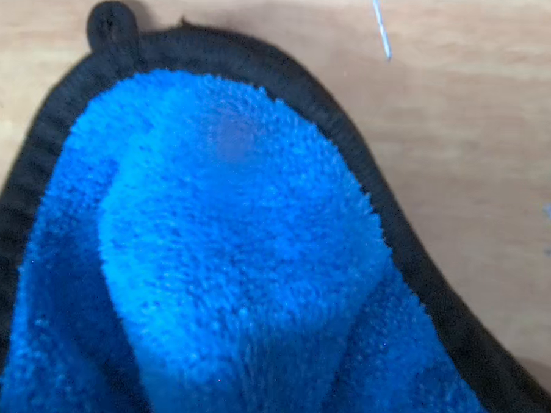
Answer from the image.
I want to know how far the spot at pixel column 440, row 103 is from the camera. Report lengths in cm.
~14.7 centimetres.
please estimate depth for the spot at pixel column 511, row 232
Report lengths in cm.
~13.8 centimetres.
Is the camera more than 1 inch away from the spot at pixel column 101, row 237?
Yes.
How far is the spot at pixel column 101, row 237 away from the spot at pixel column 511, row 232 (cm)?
~12.3 centimetres.
